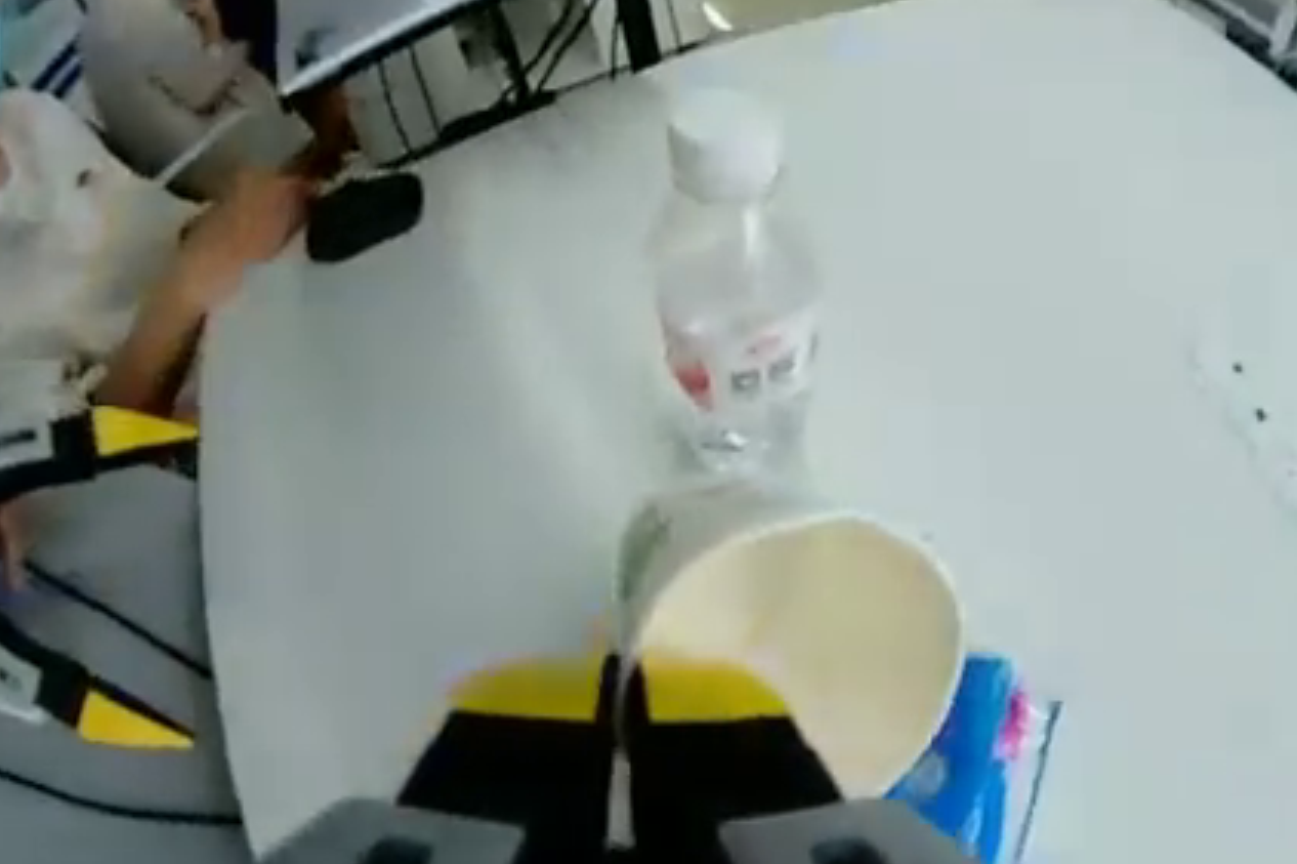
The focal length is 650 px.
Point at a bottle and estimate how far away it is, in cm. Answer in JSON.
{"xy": [733, 262], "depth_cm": 19.0}
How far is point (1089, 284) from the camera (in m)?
0.316
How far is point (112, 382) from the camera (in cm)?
41.8
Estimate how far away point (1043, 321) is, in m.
0.309
